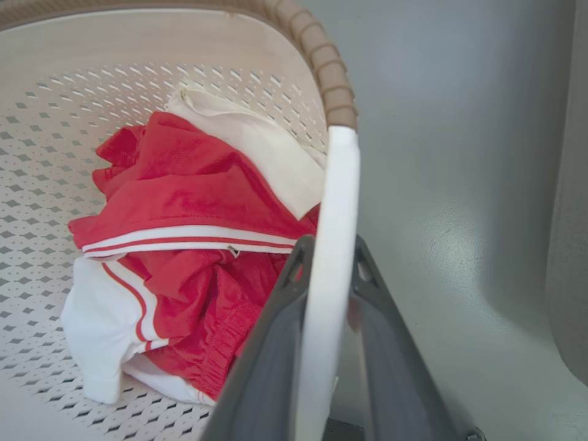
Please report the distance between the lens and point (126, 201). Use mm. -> approximately 193 millimeters
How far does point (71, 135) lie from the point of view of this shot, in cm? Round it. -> approximately 24 centimeters
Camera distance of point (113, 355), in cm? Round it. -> approximately 19 centimeters
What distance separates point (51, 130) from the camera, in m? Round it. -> approximately 0.23 meters
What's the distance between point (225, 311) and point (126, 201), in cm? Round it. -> approximately 9 centimeters
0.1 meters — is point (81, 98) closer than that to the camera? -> no
